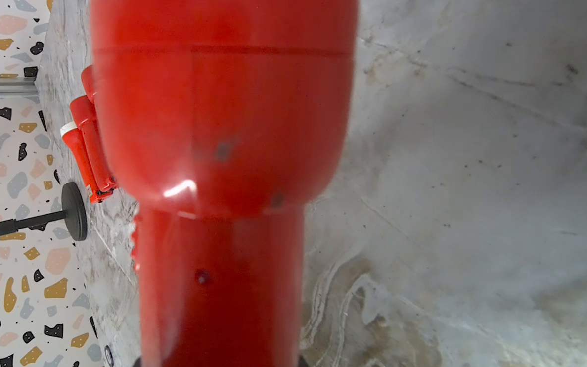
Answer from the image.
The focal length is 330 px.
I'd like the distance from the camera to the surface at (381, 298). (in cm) 20.6 centimetres
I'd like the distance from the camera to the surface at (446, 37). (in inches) 6.5 inches
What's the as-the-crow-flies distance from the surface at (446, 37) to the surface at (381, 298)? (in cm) 12.9 centimetres
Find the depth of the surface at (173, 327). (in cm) 6.1 centimetres
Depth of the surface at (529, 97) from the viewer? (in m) 0.152 metres
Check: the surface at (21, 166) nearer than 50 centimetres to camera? no
